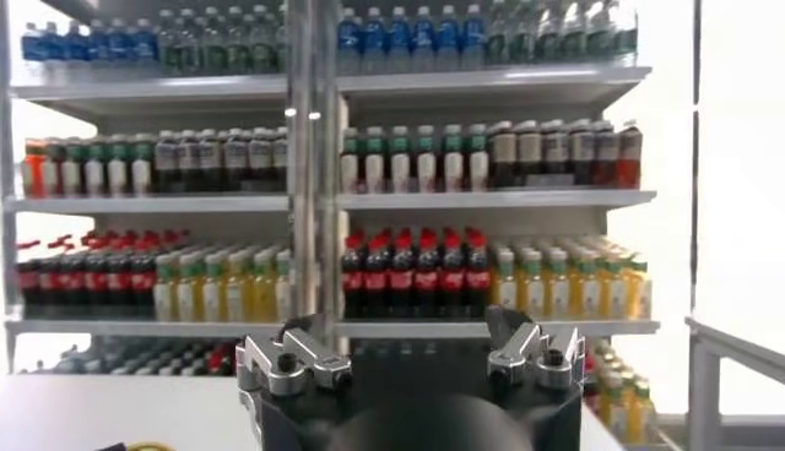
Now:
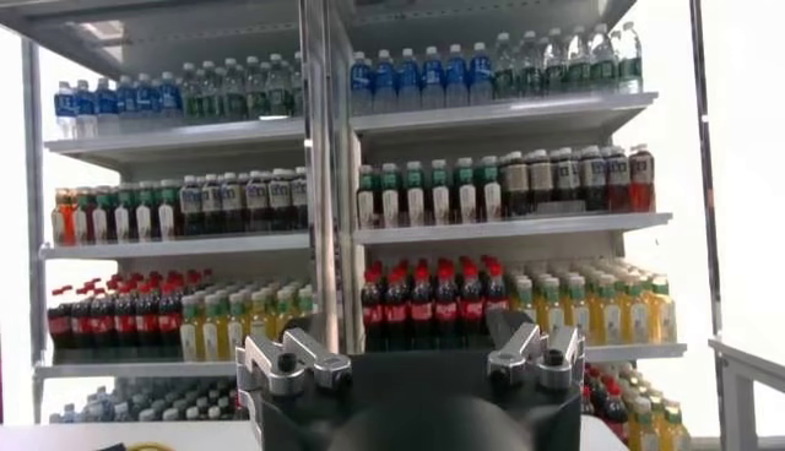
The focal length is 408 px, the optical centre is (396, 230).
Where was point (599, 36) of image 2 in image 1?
[597, 4]
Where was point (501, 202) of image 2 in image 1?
[487, 173]
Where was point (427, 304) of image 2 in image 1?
[407, 273]
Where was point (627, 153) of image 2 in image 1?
[617, 129]
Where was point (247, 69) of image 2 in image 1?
[229, 20]
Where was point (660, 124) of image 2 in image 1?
[653, 99]
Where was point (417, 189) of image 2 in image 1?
[403, 155]
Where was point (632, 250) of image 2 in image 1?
[615, 229]
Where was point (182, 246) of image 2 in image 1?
[157, 204]
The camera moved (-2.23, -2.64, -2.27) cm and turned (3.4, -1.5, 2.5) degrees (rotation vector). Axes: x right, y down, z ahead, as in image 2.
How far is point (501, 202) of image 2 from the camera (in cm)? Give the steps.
In image 1: (487, 173)
Lens distortion: small
Without the rotation = (487, 173) rotated by (-3.4, 1.5, -2.5) degrees = (496, 193)
Disparity in y = 193 - 202 = -9 px, too small to triangulate
Depth ≈ 120.6 cm
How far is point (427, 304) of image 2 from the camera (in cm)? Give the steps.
In image 1: (407, 273)
Lens distortion: small
Without the rotation = (407, 273) rotated by (-3.4, 1.5, -2.5) degrees = (420, 297)
Disparity in x = 420 - 427 = -7 px, too small to triangulate
Depth ≈ 116.0 cm
